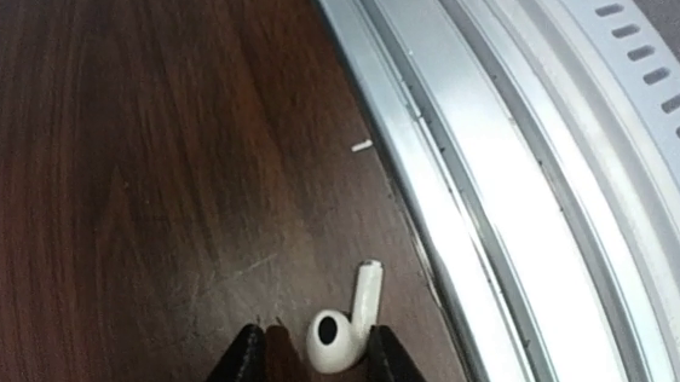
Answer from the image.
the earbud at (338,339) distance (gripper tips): 0.6 centimetres.
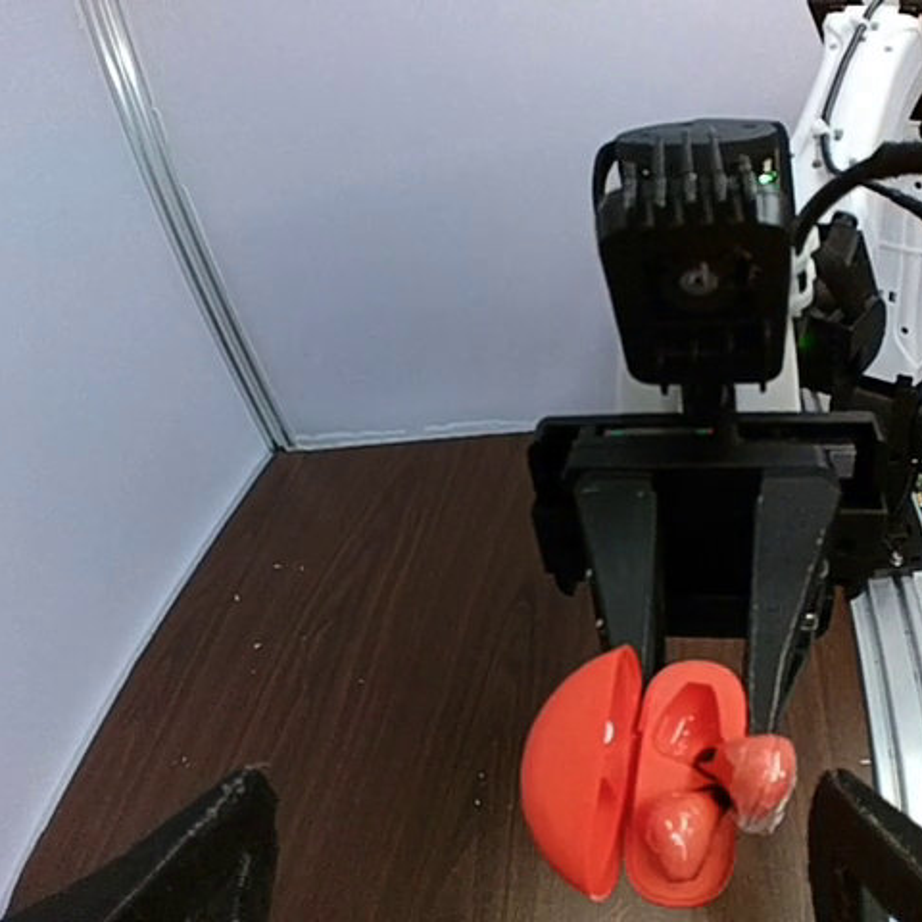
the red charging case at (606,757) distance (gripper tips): 1.6 centimetres.
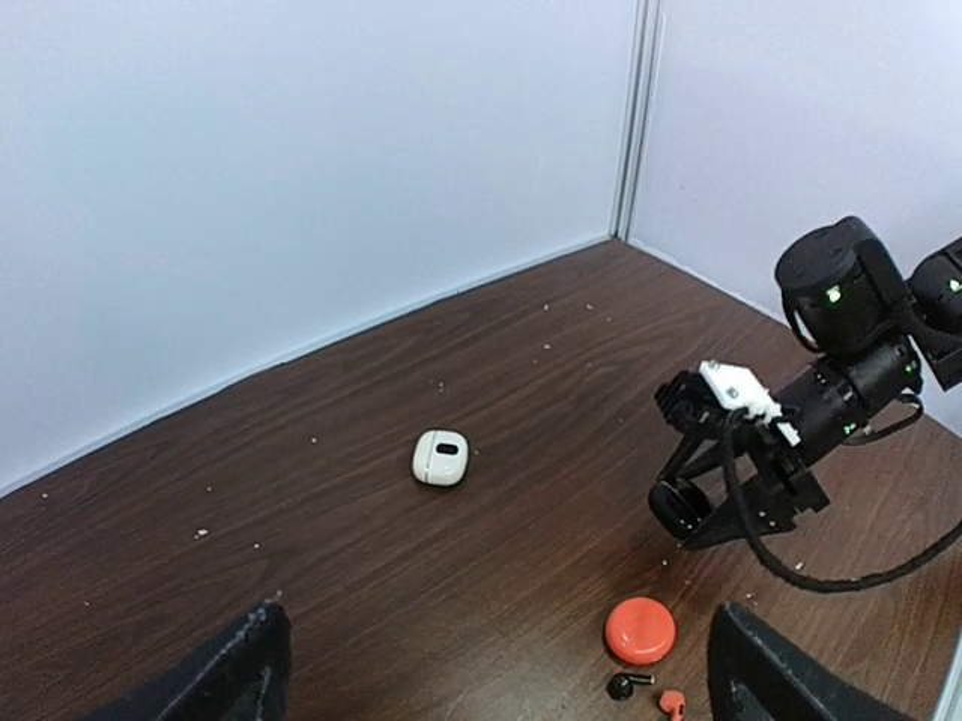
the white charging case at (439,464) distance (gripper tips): 32.7 centimetres.
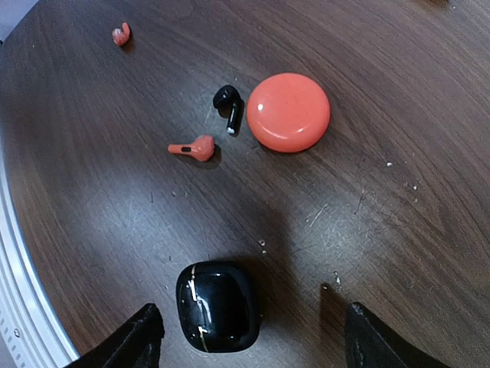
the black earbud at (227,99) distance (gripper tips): 12.8 centimetres.
